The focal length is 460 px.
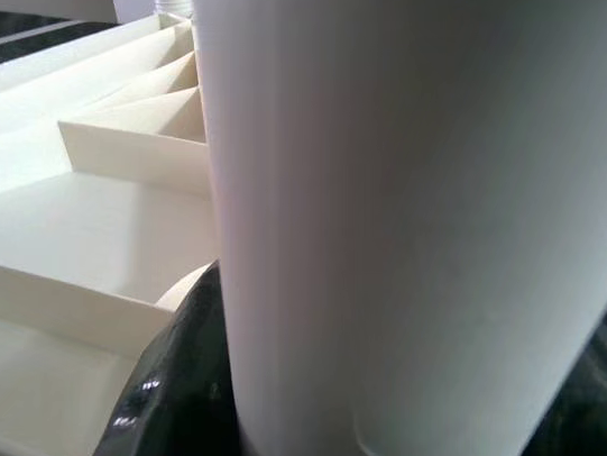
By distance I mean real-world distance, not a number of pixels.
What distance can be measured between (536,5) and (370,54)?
15 mm

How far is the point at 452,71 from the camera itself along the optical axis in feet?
0.13

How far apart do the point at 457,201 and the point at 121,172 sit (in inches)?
10.61

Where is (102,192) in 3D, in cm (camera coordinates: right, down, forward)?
(-11.9, -2.1, 26.8)

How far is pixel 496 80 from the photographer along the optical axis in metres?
0.04

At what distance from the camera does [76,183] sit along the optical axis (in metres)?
0.28

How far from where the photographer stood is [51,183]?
272mm

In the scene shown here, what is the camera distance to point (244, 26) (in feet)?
0.15

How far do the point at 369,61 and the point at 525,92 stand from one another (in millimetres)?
15

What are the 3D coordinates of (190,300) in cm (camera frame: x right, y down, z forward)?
(-1.7, 1.1, 6.8)

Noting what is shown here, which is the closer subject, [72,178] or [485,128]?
[485,128]

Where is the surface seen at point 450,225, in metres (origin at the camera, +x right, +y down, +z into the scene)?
(0.016, 0.000, 0.048)

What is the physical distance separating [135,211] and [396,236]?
0.23m

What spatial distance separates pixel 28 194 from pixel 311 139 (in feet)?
0.87

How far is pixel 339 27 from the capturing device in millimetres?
41

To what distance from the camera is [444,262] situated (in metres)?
0.05

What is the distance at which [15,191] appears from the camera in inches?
10.33

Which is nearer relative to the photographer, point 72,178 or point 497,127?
point 497,127

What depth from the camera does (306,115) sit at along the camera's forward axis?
4.5cm

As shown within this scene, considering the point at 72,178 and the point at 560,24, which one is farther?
the point at 72,178
